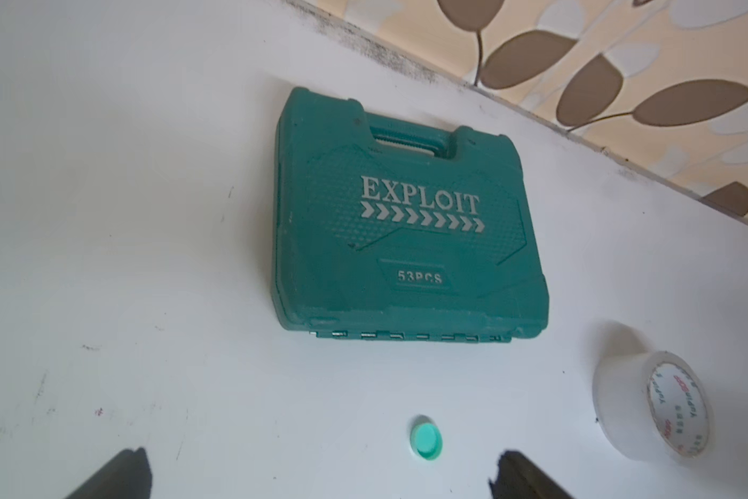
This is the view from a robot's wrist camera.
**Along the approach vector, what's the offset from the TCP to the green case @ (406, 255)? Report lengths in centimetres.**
19.8

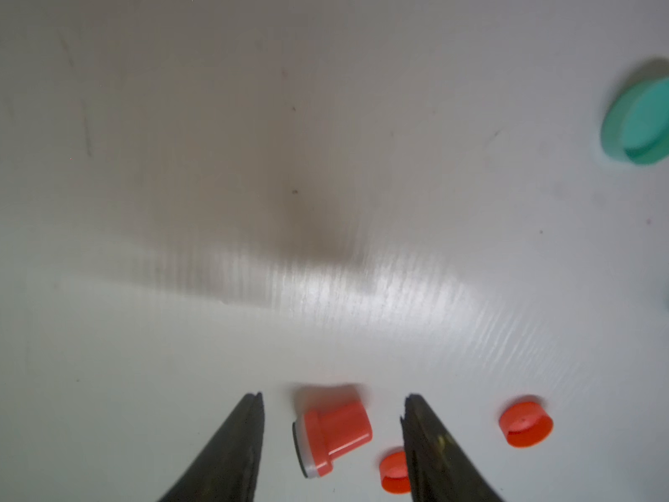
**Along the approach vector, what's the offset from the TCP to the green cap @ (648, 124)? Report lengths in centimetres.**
4.5

